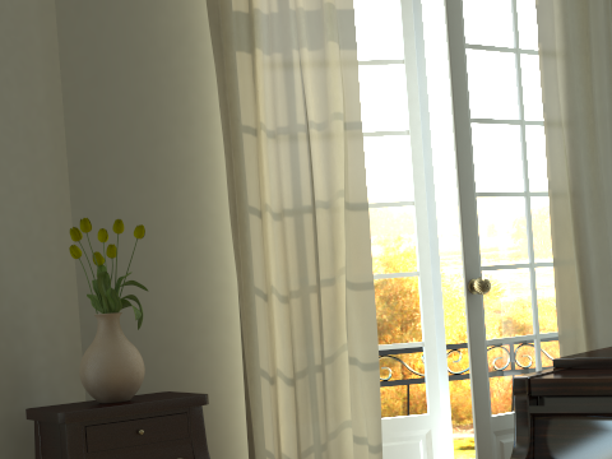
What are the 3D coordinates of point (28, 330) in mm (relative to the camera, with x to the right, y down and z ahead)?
(-947, 350, 3935)

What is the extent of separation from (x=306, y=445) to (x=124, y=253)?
959mm

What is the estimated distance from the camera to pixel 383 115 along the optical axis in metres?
4.65

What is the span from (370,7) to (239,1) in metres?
0.77

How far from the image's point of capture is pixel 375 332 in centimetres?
408

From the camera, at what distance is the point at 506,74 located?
455 centimetres

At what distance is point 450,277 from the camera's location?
1177 centimetres

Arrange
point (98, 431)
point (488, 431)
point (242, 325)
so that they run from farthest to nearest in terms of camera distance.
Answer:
point (488, 431)
point (242, 325)
point (98, 431)

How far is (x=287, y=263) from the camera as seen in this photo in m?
4.04

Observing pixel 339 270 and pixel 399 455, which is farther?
pixel 399 455

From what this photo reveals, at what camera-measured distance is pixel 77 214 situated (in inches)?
163

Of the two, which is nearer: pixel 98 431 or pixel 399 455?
pixel 98 431

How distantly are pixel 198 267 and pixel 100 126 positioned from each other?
2.01 ft

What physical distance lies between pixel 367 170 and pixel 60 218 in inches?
49.4

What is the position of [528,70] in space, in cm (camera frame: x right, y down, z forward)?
(91, -65, 462)

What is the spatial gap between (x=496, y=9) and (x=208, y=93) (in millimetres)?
1220

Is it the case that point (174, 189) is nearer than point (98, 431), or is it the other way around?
point (98, 431)

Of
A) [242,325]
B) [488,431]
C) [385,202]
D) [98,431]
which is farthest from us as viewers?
[385,202]

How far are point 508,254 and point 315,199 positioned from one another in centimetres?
88

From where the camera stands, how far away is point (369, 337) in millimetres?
4077

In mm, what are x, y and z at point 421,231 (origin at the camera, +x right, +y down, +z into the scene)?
(473, 8, 4621)

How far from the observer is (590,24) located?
13.9ft

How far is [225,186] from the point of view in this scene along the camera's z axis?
166 inches
